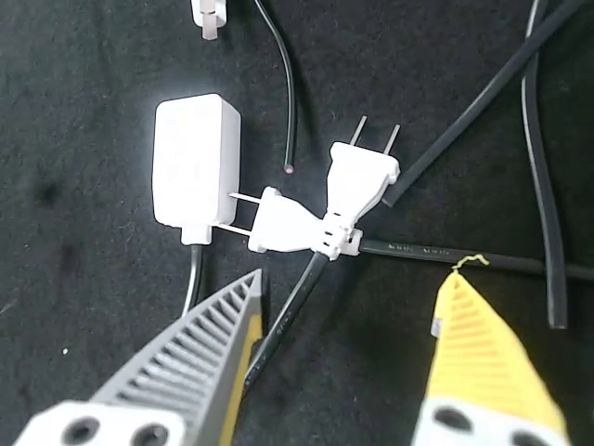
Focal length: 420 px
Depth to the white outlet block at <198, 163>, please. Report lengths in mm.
The white outlet block at <198, 163> sits about 159 mm away.
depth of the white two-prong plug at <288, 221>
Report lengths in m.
That's 0.144 m.
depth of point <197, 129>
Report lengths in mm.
Around 162 mm.
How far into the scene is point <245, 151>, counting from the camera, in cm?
Estimated at 17.6 cm.
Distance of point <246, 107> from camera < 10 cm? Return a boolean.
False
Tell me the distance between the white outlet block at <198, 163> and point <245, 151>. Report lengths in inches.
0.9 in
